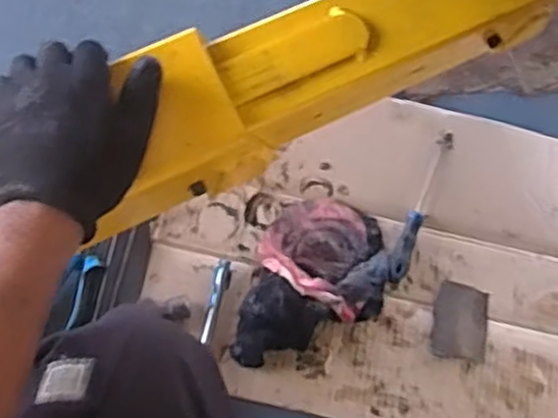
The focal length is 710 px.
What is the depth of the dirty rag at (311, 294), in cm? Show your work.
Edge pixels: (303, 201), (303, 351)
Actual size ≈ 18.8 cm
Size in pixels = 351 − 201 = 150 px
Distance from the camera = focal length × actual size / size in pixels = 710 × 18.8 / 150 = 89.0 cm
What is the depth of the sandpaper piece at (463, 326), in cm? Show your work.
Edge pixels: (459, 283), (459, 358)
Actual size ≈ 9.7 cm
Size in pixels = 358 − 283 = 75 px
Distance from the camera = focal length × actual size / size in pixels = 710 × 9.7 / 75 = 91.8 cm
